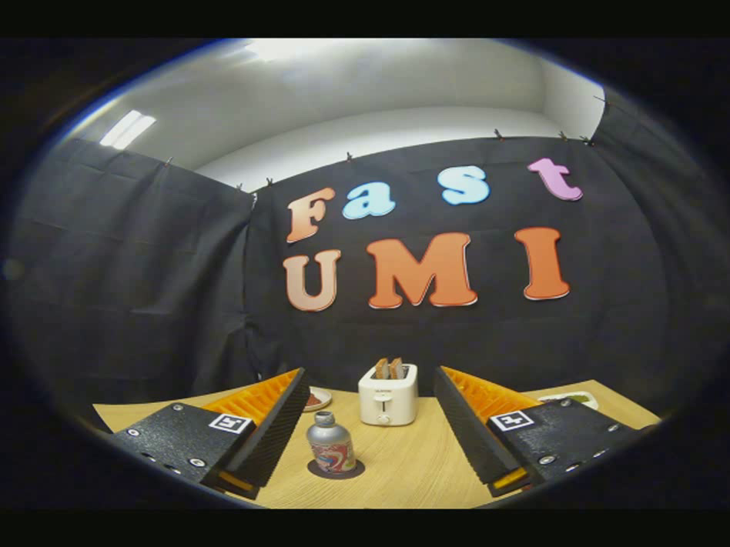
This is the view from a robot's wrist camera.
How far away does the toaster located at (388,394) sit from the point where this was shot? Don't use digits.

fifty-one centimetres

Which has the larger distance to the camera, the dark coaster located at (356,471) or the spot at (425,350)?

the spot at (425,350)

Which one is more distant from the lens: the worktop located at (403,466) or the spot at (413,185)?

the spot at (413,185)

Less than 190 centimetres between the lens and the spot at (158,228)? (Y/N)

Y

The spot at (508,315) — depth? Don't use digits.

seventy-two centimetres

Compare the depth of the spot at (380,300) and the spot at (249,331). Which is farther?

the spot at (249,331)

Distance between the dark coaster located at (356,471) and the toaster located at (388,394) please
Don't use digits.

twenty-three centimetres

